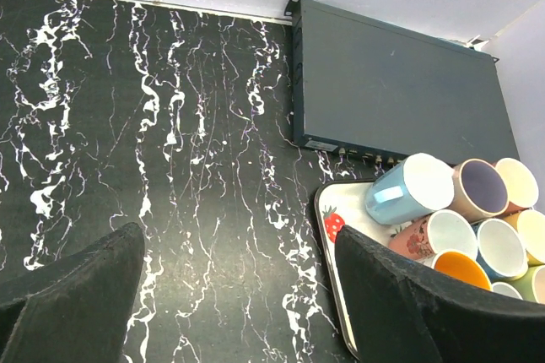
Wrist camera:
measured depth of the mug located at (410, 192)	48 centimetres
the mug located at (410, 192) sideways correction	Right 22 centimetres
